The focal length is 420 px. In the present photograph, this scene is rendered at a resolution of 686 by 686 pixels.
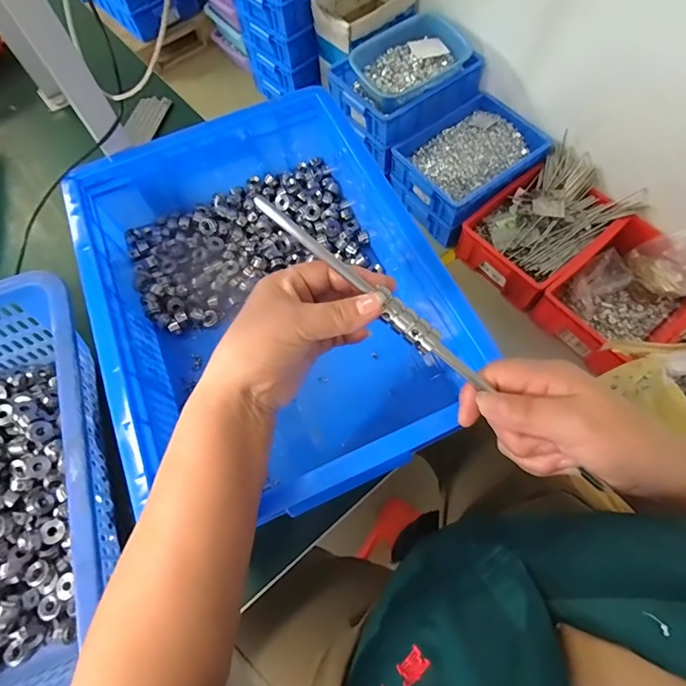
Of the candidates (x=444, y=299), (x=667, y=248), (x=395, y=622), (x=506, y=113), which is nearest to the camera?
(x=395, y=622)

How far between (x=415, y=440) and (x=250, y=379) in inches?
5.52

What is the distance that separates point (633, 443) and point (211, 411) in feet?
0.819

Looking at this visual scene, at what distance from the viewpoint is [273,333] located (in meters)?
0.253

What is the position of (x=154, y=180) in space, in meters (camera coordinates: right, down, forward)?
(-0.219, -0.190, 0.490)

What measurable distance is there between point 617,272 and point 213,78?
1910 mm

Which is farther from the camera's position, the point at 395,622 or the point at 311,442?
the point at 311,442

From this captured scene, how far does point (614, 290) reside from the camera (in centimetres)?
131.1

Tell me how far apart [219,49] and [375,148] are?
1.036 meters

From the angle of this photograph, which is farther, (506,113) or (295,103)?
(506,113)

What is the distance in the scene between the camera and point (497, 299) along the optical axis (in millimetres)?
1392

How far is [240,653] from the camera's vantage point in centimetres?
51.8

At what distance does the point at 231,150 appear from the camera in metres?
0.512

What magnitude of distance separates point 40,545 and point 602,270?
1497mm

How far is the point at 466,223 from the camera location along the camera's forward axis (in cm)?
127.6

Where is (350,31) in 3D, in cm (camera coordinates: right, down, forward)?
(2.2, -99.8, 134.9)

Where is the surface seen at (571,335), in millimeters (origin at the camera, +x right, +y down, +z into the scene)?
(644, -20, 1189)

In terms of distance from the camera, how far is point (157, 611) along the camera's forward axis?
9.23 inches

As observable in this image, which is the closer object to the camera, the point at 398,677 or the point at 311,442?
the point at 398,677

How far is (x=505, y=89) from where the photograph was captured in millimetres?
1465

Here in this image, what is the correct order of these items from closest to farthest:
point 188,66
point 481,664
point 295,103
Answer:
point 481,664
point 295,103
point 188,66

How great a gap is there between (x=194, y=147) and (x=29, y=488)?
39.2 cm

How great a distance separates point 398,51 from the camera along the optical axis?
1.399m
